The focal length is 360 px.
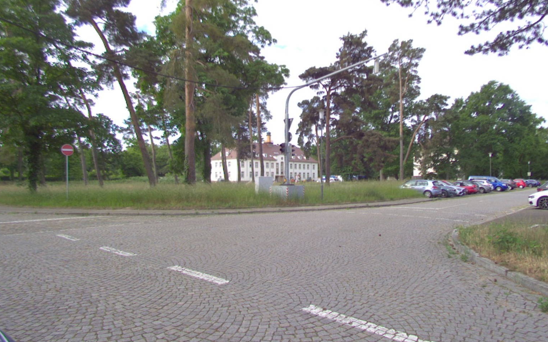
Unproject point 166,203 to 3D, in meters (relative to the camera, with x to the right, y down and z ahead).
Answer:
(-5.52, 1.61, 18.83)

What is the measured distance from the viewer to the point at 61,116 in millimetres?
21213

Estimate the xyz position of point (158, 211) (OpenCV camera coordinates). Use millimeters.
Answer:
(-5674, 1932, 18070)

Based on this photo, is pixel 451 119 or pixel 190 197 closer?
pixel 190 197

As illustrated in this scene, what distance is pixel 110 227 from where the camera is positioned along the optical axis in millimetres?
12142

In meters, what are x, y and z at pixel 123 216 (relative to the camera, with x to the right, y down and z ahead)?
(-6.87, 2.04, 16.83)

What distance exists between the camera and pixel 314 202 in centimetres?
2026

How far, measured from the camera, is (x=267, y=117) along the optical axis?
5891 centimetres

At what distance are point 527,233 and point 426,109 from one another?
72.2 metres

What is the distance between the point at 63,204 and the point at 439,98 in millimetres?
70321

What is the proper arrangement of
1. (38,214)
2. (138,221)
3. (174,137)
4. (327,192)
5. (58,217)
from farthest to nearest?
(174,137), (327,192), (38,214), (58,217), (138,221)

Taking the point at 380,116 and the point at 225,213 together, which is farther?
the point at 380,116

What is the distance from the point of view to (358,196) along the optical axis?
22473 millimetres

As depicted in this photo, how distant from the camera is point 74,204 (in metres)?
19.5

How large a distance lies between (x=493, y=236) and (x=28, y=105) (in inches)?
894

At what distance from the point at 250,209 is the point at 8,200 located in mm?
15936

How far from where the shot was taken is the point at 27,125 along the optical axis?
22151mm

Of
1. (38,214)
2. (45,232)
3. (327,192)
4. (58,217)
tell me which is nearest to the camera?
(45,232)

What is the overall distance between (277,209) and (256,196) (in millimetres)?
1615

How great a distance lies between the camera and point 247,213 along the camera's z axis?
17224mm

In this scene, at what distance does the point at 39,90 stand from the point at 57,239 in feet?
49.2

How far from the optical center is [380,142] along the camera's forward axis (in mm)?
31612

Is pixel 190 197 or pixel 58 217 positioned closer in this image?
pixel 58 217
